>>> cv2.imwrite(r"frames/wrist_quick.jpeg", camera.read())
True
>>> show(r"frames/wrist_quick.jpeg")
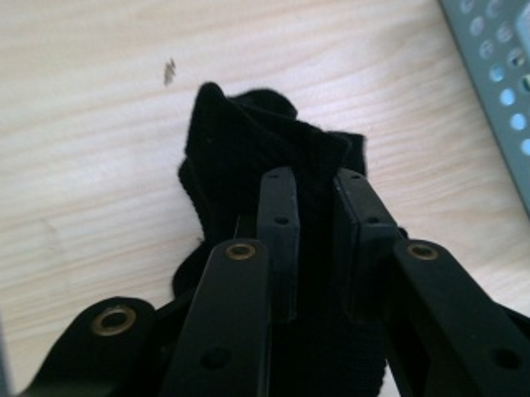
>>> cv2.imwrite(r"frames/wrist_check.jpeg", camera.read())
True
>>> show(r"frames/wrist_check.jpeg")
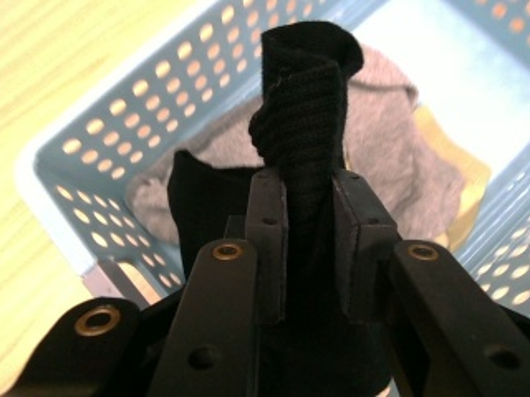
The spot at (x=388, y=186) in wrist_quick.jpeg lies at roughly 202 millimeters from the camera.
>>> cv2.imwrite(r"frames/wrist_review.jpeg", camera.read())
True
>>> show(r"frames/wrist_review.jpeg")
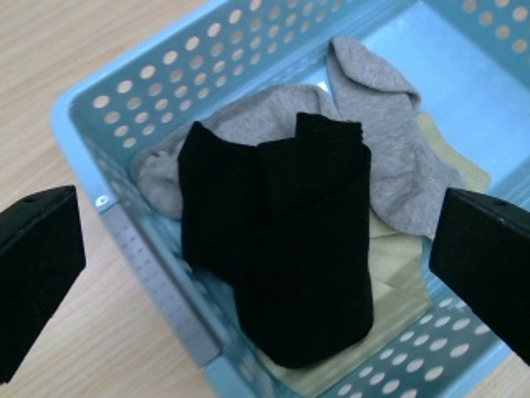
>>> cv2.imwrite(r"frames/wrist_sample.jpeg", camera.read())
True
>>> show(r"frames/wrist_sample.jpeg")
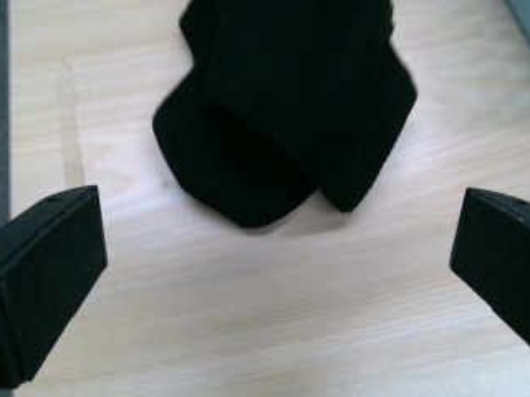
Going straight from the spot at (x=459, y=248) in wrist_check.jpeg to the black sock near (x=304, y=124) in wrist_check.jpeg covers 170 millimeters.
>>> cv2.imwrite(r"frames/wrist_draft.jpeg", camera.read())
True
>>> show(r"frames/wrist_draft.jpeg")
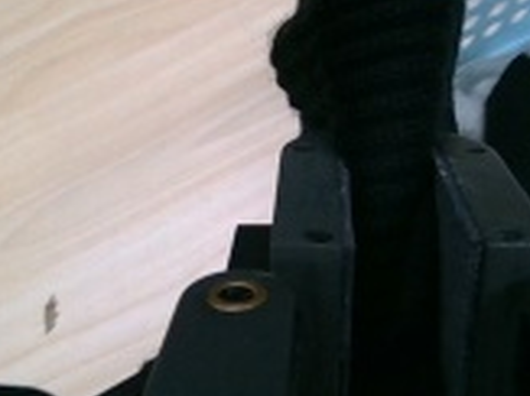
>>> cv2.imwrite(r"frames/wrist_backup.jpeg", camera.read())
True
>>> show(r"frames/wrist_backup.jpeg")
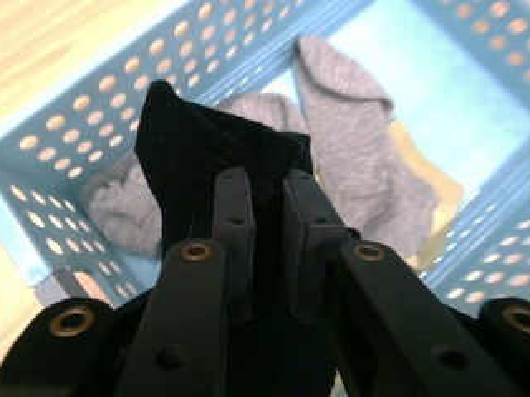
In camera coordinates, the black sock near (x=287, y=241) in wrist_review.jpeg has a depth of 183 millimeters.
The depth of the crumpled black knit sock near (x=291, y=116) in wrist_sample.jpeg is 144 millimeters.
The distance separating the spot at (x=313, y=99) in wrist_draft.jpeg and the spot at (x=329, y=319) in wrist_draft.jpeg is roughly 50 millimeters.
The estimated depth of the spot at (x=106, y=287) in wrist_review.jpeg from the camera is 226 millimeters.
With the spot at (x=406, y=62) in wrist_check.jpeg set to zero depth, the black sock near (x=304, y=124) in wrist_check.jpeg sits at -145 millimeters.
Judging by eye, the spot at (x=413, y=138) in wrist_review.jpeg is 238 millimeters from the camera.
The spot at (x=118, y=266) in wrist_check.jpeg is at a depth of 168 millimeters.
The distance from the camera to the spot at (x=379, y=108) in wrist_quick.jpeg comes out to 210 millimeters.
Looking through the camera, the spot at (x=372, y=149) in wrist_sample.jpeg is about 165 millimeters away.
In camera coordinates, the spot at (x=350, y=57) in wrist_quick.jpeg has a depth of 215 millimeters.
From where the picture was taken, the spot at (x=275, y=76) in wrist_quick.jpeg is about 211 millimeters away.
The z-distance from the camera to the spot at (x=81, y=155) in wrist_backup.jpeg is 195 millimeters.
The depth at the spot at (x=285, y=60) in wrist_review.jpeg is 272 millimeters.
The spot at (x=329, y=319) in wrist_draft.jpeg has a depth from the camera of 87 millimeters.
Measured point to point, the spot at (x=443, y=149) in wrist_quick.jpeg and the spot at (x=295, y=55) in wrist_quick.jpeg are 104 millimeters apart.
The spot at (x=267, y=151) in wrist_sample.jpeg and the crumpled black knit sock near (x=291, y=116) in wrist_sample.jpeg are 33 millimeters apart.
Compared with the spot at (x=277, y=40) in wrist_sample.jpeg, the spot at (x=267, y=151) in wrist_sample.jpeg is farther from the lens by 27 millimeters.
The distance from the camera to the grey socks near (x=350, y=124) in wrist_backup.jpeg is 228 millimeters.
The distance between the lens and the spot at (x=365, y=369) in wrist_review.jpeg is 199 millimeters.
